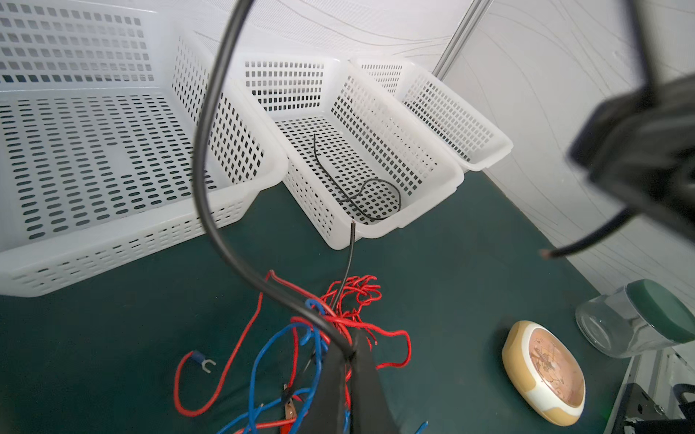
Measured from the camera, the farther of the point at (468, 349) and the point at (574, 113) is the point at (574, 113).
Measured from the camera, the farther of the point at (489, 311) and the point at (377, 106) is the point at (377, 106).
Measured from the camera, the farther of the point at (260, 236) and the point at (329, 95) is the point at (329, 95).
In camera coordinates, the point at (385, 264) has a depth of 36.5 centimetres.
The point at (260, 236) lies at a distance from the point at (489, 311) of about 35.6 centimetres.
